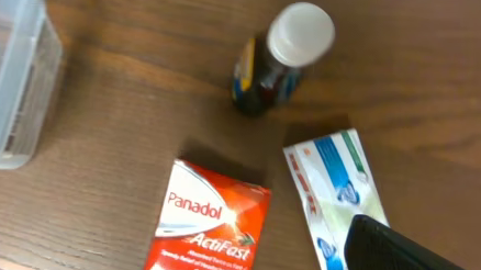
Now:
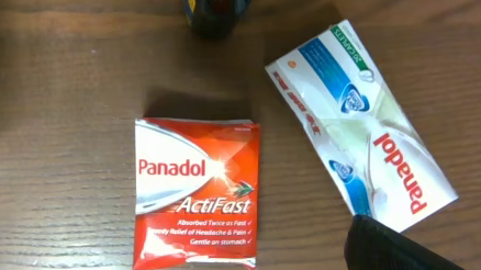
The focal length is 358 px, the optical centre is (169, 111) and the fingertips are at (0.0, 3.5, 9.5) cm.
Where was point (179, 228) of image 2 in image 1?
[188, 257]
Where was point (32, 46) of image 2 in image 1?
[104, 78]
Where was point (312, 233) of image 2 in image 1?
out of view
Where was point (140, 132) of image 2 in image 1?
[176, 170]
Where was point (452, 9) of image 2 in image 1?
[438, 145]
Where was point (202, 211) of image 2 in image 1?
[210, 248]
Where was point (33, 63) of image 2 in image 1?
[101, 91]
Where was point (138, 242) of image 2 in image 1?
[150, 259]
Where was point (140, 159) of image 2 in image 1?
[170, 192]
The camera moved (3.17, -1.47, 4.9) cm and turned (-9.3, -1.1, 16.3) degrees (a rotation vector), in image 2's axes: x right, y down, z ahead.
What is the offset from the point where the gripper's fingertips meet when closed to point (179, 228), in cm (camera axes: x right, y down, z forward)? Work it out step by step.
Same point in image 1: (188, 257)
Lens distortion: small
Without the rotation = (188, 257) rotated by (9.3, 1.1, -16.3) degrees = (224, 182)
Shift in y = 182 - 228 = -46 px
Pixels from centre = 182 - 111 = 71 px
Depth = (focal length * move down - pixels from centre * move ahead) / shift = (358 * (-1.47) - 71 * 4.9) / (-46) = (-526.26 - 347.9) / (-46) = -874.16 / (-46) = 19.0 cm
Right of the camera = (x - centre x) * depth / focal length = (179 - 169) * 19.0 / 358 = 0.5 cm
Down from the camera = (y - centre y) * depth / focal length = (228 - 111) * 19.0 / 358 = 6.2 cm
From the fingertips = (right, down, depth) - fingertips = (0.5, 6.2, 19.0) - (0.0, 3.5, 9.5) = (0.5, 2.7, 9.5) cm
Is that point where the fingertips would close? no
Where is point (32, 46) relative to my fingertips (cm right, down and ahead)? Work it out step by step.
Same point in image 1: (104, 78)
Lens distortion: small
Without the rotation = (104, 78) rotated by (9.3, 1.1, -16.3) degrees = (94, 38)
Shift in x = 94 - 32 = 62 px
Pixels from centre = 94 - 169 = -75 px
Depth = (focal length * move right - pixels from centre * move ahead) / shift = (358 * 3.17 - (-75) * 4.9) / 62 = (1134.86 - (-367.5)) / 62 = 1502.36 / 62 = 24.2 cm
Right of the camera = (x - centre x) * depth / focal length = (32 - 169) * 24.2 / 358 = -9.3 cm
Down from the camera = (y - centre y) * depth / focal length = (46 - 111) * 24.2 / 358 = -4.4 cm
From the fingertips = (right, down, depth) - fingertips = (-9.3, -4.4, 24.2) - (0.0, 3.5, 9.5) = (-9.3, -7.9, 14.7) cm
Is that point where the fingertips would close? no
